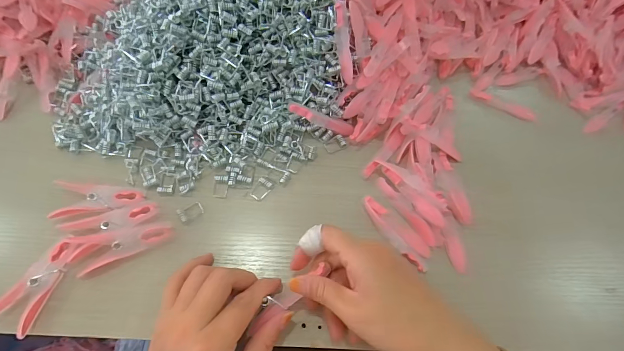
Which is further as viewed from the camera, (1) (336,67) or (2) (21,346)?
(2) (21,346)

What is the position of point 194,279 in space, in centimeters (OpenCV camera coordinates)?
(-9.0, 7.9, 24.8)

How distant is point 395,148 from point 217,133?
0.603ft

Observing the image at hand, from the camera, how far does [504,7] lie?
455 mm

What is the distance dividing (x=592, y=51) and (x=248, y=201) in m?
0.443

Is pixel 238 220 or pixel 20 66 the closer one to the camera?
pixel 238 220

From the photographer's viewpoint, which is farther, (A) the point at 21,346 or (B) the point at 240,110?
(A) the point at 21,346

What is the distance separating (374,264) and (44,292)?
263 mm

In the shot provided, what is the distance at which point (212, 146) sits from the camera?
327mm

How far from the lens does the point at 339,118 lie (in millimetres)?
349

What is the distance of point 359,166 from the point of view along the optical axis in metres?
0.336

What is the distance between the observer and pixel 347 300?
23.2 cm

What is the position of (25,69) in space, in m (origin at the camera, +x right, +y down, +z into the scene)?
(-0.320, -0.118, 0.362)

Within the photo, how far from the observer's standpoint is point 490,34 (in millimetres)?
425

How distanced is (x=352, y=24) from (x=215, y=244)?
25.7 cm

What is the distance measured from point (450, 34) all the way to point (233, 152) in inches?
11.70

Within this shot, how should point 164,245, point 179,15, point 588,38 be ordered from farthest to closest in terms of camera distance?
1. point 588,38
2. point 179,15
3. point 164,245

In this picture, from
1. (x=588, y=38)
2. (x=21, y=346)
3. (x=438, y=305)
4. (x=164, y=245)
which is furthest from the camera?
(x=21, y=346)

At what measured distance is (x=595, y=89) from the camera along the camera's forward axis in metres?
0.411

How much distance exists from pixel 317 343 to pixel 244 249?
102 mm

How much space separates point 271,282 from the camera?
26.2cm

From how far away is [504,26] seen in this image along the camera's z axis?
44.2 cm

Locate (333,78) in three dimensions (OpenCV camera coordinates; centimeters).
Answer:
(2.3, -10.2, 34.8)
